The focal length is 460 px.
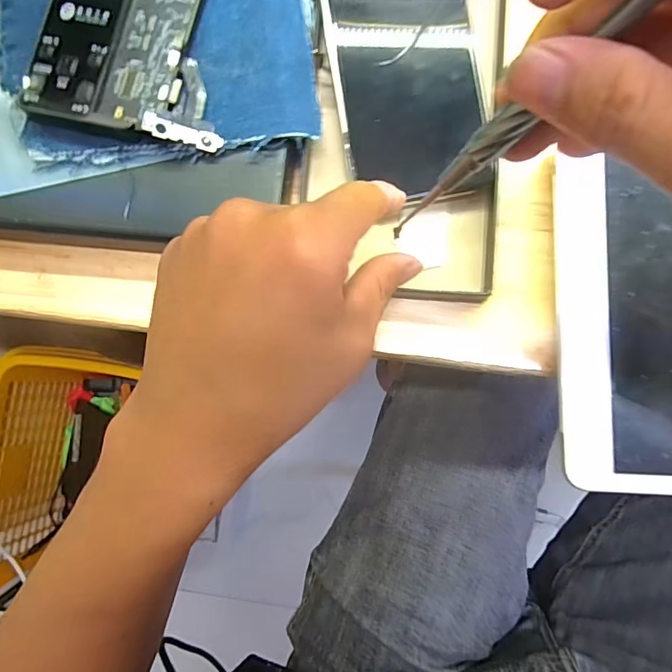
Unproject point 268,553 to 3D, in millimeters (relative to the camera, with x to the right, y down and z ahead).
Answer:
(-117, 380, 794)

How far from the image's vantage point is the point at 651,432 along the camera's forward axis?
204mm

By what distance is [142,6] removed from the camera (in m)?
0.225

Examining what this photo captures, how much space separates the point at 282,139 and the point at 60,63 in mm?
115

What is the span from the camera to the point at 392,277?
0.631ft

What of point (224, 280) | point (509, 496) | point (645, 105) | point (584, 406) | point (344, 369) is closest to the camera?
point (645, 105)

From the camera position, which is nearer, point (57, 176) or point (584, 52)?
point (584, 52)

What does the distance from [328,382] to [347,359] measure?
0.036ft

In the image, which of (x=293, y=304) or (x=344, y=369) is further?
(x=344, y=369)

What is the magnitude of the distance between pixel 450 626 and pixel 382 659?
5.5cm

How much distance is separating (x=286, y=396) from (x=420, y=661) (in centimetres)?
28.2

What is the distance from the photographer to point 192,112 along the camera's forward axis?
224mm

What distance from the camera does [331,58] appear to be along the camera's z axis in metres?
0.234

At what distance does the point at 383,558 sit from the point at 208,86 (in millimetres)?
323

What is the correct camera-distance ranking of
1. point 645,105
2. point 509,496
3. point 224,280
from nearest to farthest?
point 645,105 → point 224,280 → point 509,496

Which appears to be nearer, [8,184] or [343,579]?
[8,184]

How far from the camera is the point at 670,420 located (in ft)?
0.667

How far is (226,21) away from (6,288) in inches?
7.33

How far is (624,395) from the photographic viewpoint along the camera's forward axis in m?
0.206

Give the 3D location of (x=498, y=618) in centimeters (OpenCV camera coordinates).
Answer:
(12.5, 21.8, 35.3)

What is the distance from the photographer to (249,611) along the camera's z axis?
719 millimetres

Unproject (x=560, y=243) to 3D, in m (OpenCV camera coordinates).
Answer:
(0.106, -0.044, 0.218)

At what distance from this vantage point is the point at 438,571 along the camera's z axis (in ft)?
1.073
